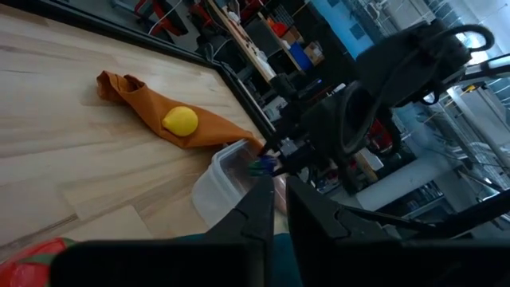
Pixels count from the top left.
The yellow fruit at 179,122 vs. the red tomato at 25,269: which is closer to the gripper fingertips?
a) the red tomato
b) the yellow fruit
-> a
is the orange cloth at 121,90 close enough for the fingertips if they can only reach 10 cm?
a) No
b) Yes
-> a
